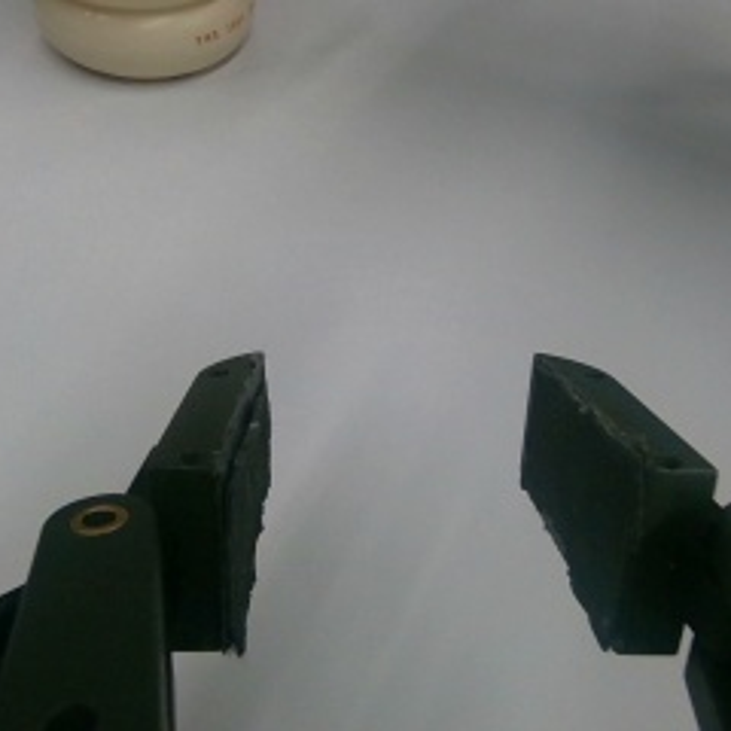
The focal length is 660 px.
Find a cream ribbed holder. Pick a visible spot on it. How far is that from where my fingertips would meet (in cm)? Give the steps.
Where the fingertips would meet: pixel (397, 410), depth ≈ 11.4 cm
Cream ribbed holder: pixel (138, 38), depth ≈ 28.3 cm
Ahead = object depth - fingertip depth = 28.3 - 11.4 = 16.9 cm
Right of the fingertips ≈ -9.7 cm
Down from the fingertips ≈ -14.9 cm
Distance = √(ahead² + right² + down²) = √(16.9² + (-9.7)² + (-14.9)²) = 24.5 cm
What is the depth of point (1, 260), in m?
0.239
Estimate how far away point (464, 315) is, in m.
0.245
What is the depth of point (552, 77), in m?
0.337
